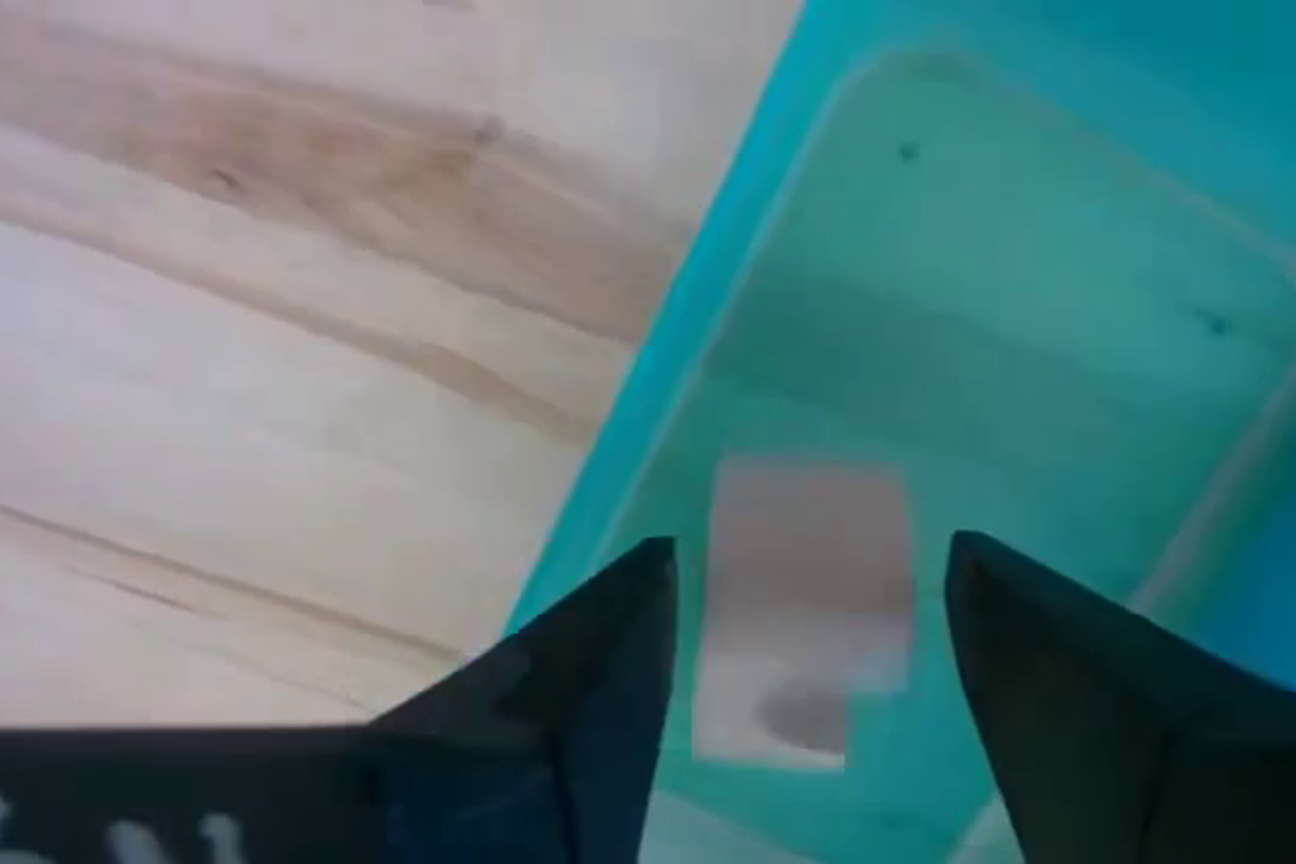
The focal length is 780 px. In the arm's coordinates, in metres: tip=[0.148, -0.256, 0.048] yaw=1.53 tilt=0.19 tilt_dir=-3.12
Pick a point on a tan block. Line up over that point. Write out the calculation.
Tan block: pixel (802, 610)
Where the gripper would land: (812, 569)
Gap right in the picture ≈ -0.002 m
Gap up in the picture ≈ -0.004 m
Picture right, in the arm's axes = (cos(yaw), sin(yaw)) = (cos(1.53), sin(1.53)) = (0.041, 0.999)
Picture up, in the arm's axes = (-sin(yaw), cos(yaw)) = (-0.999, 0.041)
Move = gap right × picture right + gap up × picture up = -0.002 × (0.041, 0.999) + (-0.004) × (-0.999, 0.041) = (0.004, -0.002) m
New position = tip + move = (0.148, -0.256) + (0.004, -0.002) = (0.152, -0.258) m
Distance to move = √(0.004² + (-0.002)²) = 0.004 m
Lined up to begin with (within 0.02 m)? 0.004 < 0.02, so yes
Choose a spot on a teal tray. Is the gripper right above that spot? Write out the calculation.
Teal tray: pixel (1090, 315)
Where the gripper would land: (812, 569)
Gap right in the picture ≈ 0.061 m
Gap up in the picture ≈ 0.035 m
Picture right, in the arm's axes = (cos(yaw), sin(yaw)) = (cos(1.53), sin(1.53)) = (0.041, 0.999)
Picture up, in the arm's axes = (-sin(yaw), cos(yaw)) = (-0.999, 0.041)
Move = gap right × picture right + gap up × picture up = 0.061 × (0.041, 0.999) + 0.035 × (-0.999, 0.041) = (-0.032, 0.062) m
New position = tip + move = (0.148, -0.256) + (-0.032, 0.062) = (0.116, -0.194) m
Distance to move = √((-0.032)² + 0.062²) = 0.070 m
Lined up (within 0.02 m)? 0.070 ≥ 0.02, so no
